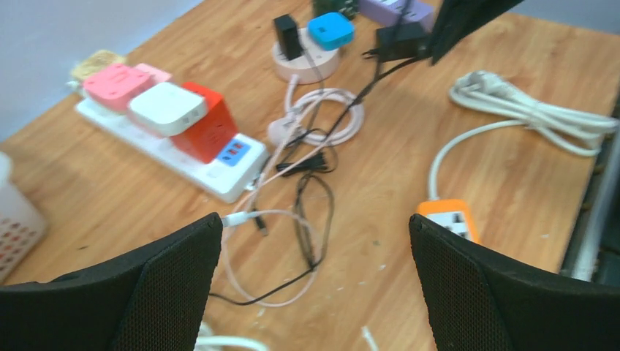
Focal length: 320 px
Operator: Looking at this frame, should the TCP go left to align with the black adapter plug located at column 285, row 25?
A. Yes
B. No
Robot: A
